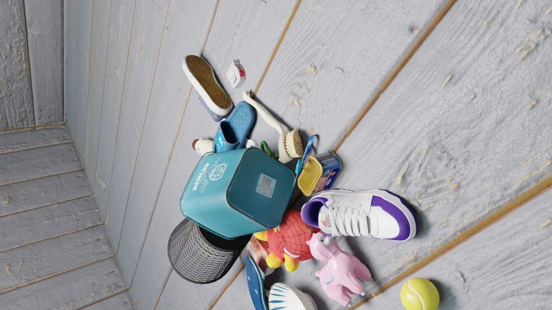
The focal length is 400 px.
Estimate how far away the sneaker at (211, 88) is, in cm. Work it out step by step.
Opposite edges: (187, 55), (225, 117)
Actual size parallel to the image plane ≈ 21.6 cm
Apparent size = √((225 - 187)² + (117 - 55)²) = 73 px
Depth = focal length · actual size / apparent size = 400 · 21.6 / 73 = 118.4 cm
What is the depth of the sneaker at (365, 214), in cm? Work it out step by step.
Opposite edges: (301, 209), (414, 216)
Actual size parallel to the image plane ≈ 22.1 cm
Apparent size = √((414 - 301)² + (216 - 209)²) = 113 px
Depth = focal length · actual size / apparent size = 400 · 22.1 / 113 = 78.2 cm
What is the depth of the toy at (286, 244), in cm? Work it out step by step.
Opposite edges: (266, 265), (318, 228)
Actual size parallel to the image plane ≈ 15.3 cm
Apparent size = √((318 - 266)² + (265 - 228)²) = 64 px
Depth = focal length · actual size / apparent size = 400 · 15.3 / 64 = 95.6 cm
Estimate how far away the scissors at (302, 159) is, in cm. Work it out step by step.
Opposite edges: (315, 134), (295, 177)
Actual size parallel to the image plane ≈ 10.5 cm
Apparent size = √((315 - 295)² + (177 - 134)²) = 47 px
Depth = focal length · actual size / apparent size = 400 · 10.5 / 47 = 89.4 cm
